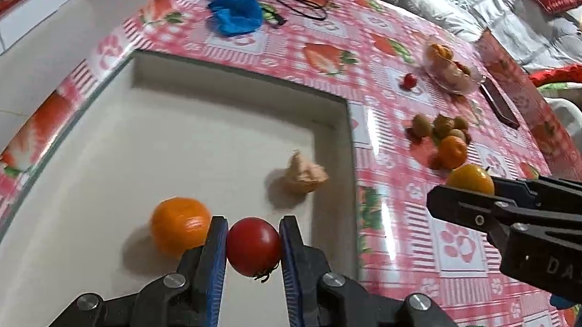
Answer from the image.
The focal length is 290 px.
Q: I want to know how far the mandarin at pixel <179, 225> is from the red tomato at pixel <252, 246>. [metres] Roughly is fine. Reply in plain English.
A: As the crow flies, the mandarin at pixel <179, 225> to the red tomato at pixel <252, 246> is 0.06 m.
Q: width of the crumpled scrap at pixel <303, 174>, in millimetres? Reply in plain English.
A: The crumpled scrap at pixel <303, 174> is roughly 26 mm across.
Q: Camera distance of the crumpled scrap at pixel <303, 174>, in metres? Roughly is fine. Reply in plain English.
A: From the lens, the crumpled scrap at pixel <303, 174> is about 0.19 m away.
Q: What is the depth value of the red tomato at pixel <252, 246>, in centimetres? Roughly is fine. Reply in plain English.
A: The estimated depth of the red tomato at pixel <252, 246> from the camera is 10 cm.
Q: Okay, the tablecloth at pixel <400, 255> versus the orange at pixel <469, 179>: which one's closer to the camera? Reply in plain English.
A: When the tablecloth at pixel <400, 255> and the orange at pixel <469, 179> are compared by distance to the camera, the closer is the orange.
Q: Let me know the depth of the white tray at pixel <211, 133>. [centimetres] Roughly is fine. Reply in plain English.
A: The estimated depth of the white tray at pixel <211, 133> from the camera is 24 cm.
